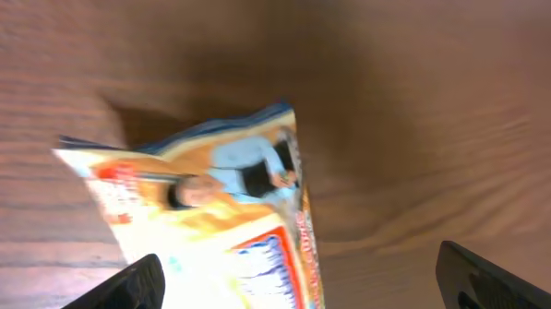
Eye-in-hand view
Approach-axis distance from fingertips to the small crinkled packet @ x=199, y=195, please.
about 5.8 cm

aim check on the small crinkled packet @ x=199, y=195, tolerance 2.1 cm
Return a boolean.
false

